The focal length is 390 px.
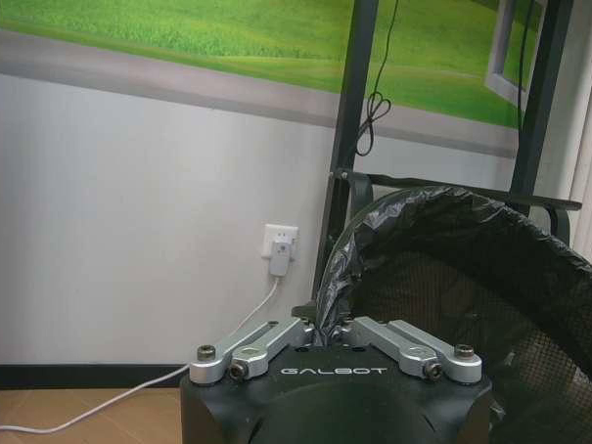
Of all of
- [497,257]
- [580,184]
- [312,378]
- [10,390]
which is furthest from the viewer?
[580,184]

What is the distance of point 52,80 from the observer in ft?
2.657

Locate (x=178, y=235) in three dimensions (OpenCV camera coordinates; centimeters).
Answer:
(-27.9, 3.2, 92.0)

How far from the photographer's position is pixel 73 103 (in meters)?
0.826

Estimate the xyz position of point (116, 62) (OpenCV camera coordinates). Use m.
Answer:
(-0.386, -0.345, 0.833)

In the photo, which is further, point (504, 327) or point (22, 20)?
point (22, 20)

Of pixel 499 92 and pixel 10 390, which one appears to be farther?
pixel 499 92

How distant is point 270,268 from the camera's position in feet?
3.136

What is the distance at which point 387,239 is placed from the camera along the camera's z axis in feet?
0.812

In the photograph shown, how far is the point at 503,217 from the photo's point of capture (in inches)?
10.13

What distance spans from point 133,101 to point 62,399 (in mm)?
686

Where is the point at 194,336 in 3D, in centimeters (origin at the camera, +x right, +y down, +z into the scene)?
(-25.5, 28.8, 96.4)

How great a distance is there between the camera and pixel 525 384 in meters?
0.266

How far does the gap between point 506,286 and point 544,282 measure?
0.025 meters

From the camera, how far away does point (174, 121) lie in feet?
2.884

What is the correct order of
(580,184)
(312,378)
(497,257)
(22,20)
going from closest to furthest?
(312,378), (497,257), (22,20), (580,184)

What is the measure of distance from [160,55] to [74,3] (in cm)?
18.7

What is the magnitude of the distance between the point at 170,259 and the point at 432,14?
905 mm

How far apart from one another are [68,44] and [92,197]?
0.321m

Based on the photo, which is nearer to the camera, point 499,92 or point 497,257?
point 497,257

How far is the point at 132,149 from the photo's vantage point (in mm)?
867

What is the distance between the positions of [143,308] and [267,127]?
52.7 centimetres

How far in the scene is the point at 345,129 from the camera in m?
0.831
